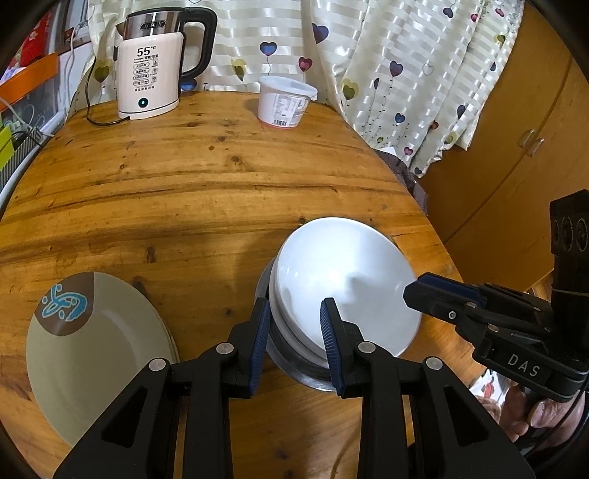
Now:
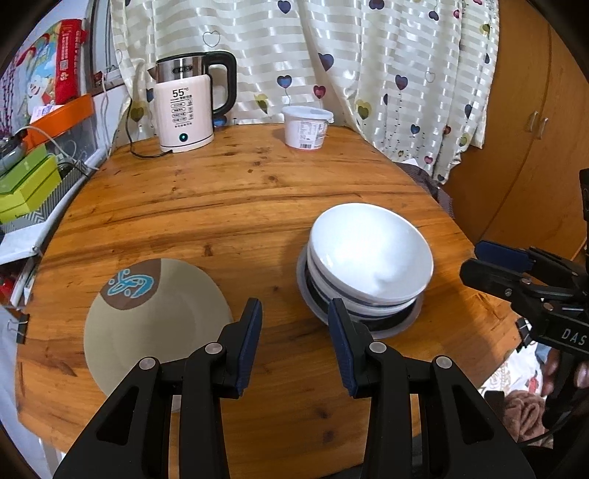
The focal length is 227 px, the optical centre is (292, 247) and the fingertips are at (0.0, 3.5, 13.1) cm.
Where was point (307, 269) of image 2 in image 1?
[268, 293]
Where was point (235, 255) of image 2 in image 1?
[183, 263]
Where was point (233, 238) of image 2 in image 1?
[181, 239]
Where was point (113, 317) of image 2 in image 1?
[51, 343]
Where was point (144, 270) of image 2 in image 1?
[77, 286]
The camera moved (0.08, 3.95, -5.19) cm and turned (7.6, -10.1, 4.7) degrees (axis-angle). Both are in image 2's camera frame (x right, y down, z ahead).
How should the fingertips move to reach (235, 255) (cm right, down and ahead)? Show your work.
In image 1: (183, 263)
Lens distortion: small
Without the rotation = (183, 263) rotated by (-7.6, 10.1, -4.7) degrees = (230, 299)
Shift in y = 299 - 255 = 44 px
Pixels from centre = 299 - 247 = 52 px
Depth = (focal length * move down - pixels from centre * move ahead) / shift = (227 * 3.95 - 52 * (-5.19)) / 44 = (896.65 - (-269.88)) / 44 = 1166.53 / 44 = 26.5 cm
Right of the camera = (x - centre x) * depth / focal length = (235 - 292) * 26.5 / 227 = -6.7 cm
Down from the camera = (y - centre y) * depth / focal length = (255 - 247) * 26.5 / 227 = 0.9 cm
Offset = (right, down, depth) - fingertips = (-6.7, 0.9, 26.5) - (0.0, 3.5, 13.1) = (-6.7, -2.6, 13.4) cm
Between the fingers? no
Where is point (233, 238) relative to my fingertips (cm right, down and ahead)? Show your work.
In image 1: (181, 239)
Lens distortion: small
Without the rotation = (181, 239) rotated by (-7.6, 10.1, -4.7) degrees = (227, 276)
Shift in y = 276 - 238 = 38 px
Pixels from centre = 276 - 247 = 29 px
Depth = (focal length * move down - pixels from centre * move ahead) / shift = (227 * 3.95 - 29 * (-5.19)) / 38 = (896.65 - (-150.51)) / 38 = 1047.16 / 38 = 27.6 cm
Right of the camera ~ -7.4 cm
Down from the camera ~ -1.1 cm
Offset = (right, down, depth) - fingertips = (-7.4, -1.1, 27.6) - (0.0, 3.5, 13.1) = (-7.4, -4.6, 14.5) cm
Between the fingers? no
